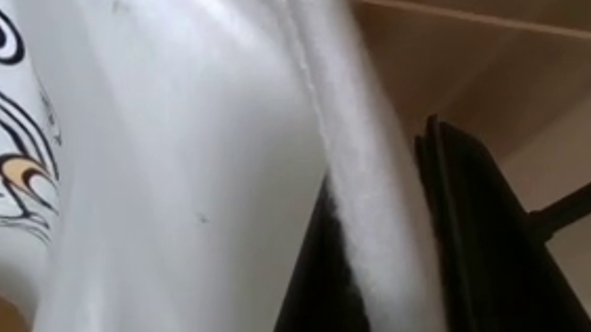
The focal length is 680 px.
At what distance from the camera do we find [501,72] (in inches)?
30.30

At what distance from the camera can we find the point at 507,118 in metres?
0.78

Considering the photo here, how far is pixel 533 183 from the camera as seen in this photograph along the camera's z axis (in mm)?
794

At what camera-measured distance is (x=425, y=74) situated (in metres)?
0.87

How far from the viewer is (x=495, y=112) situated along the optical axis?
0.79 metres
